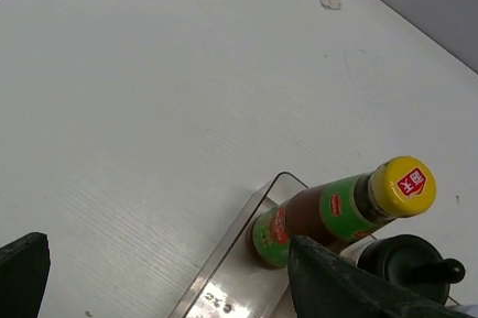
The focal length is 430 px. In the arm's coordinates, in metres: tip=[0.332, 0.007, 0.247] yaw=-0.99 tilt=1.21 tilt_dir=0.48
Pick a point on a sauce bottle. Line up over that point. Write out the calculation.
Sauce bottle: at (336, 212)
Spot straight below the gripper: (104, 296)
Error right in the image ≈ 0.128 m
Error up in the image ≈ 0.043 m
Image right, in the arm's axes = (cos(yaw), sin(yaw)) = (cos(-0.99), sin(-0.99)) = (0.549, -0.836)
Image up, in the arm's axes = (-sin(yaw), cos(yaw)) = (0.836, 0.549)
Move = error right × image right + error up × image up = 0.128 × (0.549, -0.836) + 0.043 × (0.836, 0.549) = (0.106, -0.083) m
New position = tip + move = (0.332, 0.007) + (0.106, -0.083) = (0.438, -0.076) m
Length of the move = √(0.106² + (-0.083)²) = 0.135 m
Lined up already (within 0.02 m)? 0.135 ≥ 0.02, so no
